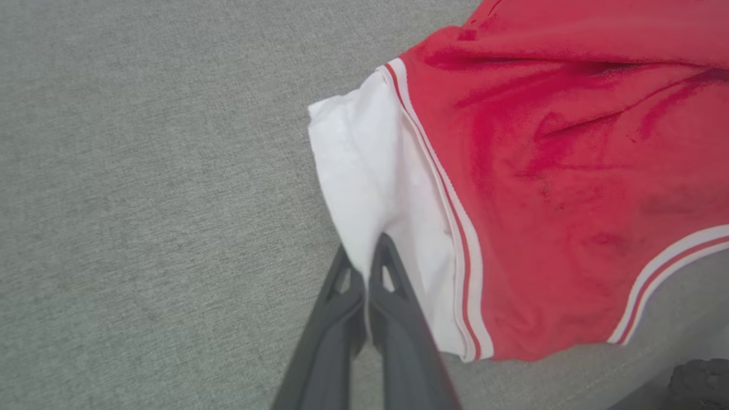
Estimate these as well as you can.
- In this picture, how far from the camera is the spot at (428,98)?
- 8.2 inches
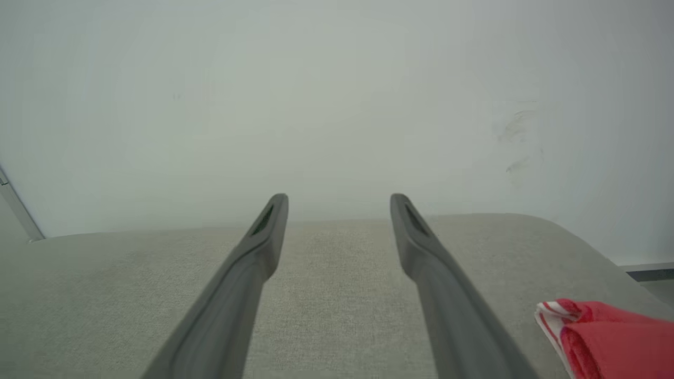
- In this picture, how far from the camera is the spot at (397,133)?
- 22.5 inches
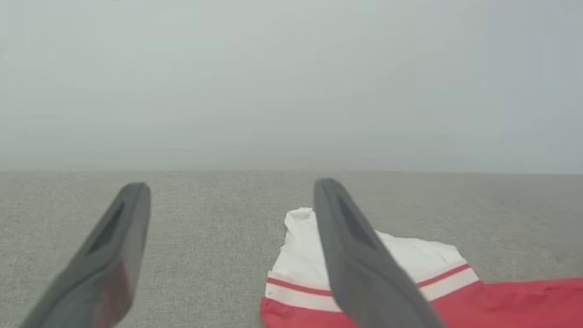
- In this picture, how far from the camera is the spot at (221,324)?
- 10.9 inches
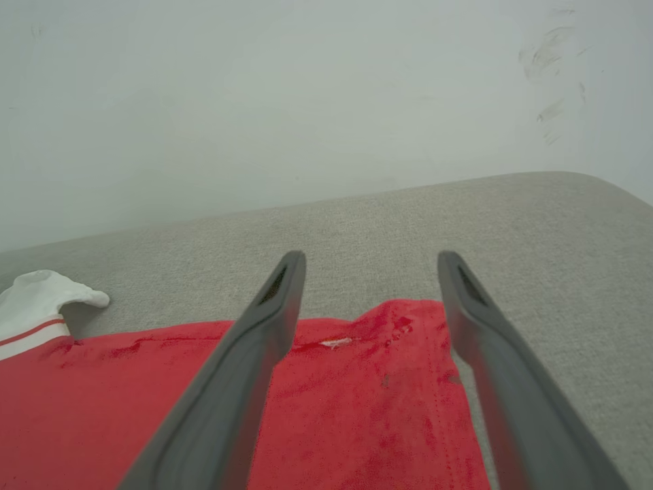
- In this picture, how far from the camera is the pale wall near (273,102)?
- 20.9 inches
